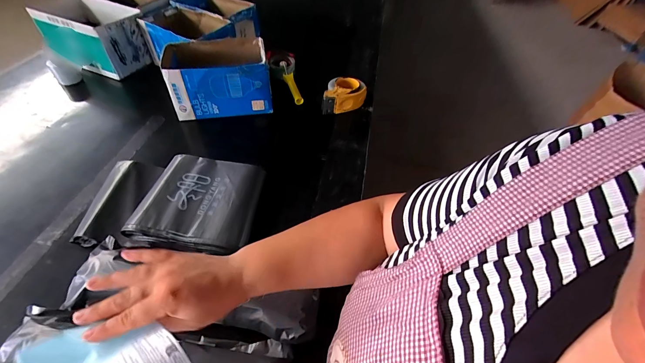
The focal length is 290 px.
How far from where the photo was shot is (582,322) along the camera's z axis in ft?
0.520

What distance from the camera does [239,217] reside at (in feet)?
1.942

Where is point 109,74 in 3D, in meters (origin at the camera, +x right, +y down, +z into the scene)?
(-0.674, -0.340, 0.932)

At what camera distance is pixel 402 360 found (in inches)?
8.69

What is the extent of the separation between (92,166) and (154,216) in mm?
270

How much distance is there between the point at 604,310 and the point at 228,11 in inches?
50.93

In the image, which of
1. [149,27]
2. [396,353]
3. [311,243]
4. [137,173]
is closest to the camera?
[396,353]

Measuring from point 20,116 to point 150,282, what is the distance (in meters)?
0.831

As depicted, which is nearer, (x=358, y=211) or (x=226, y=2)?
(x=358, y=211)

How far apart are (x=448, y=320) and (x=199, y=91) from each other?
0.771 m

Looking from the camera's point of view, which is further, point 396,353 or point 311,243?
point 311,243

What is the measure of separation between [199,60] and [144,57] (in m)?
0.274

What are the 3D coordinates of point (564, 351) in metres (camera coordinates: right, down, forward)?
(0.129, 0.091, 0.157)

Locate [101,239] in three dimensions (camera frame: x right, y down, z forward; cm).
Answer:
(-42.4, 11.0, 56.3)

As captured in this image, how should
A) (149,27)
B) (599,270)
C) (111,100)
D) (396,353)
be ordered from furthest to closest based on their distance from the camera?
(111,100) > (149,27) > (396,353) > (599,270)

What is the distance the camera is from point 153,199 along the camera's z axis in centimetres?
60.0

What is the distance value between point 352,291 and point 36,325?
1.512 feet

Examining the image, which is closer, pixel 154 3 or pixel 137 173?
pixel 137 173

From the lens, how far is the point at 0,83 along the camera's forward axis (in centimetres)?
88.0

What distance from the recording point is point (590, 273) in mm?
167

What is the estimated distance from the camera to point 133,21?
894 millimetres

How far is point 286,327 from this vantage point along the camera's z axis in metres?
0.447

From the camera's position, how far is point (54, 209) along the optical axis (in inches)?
24.70
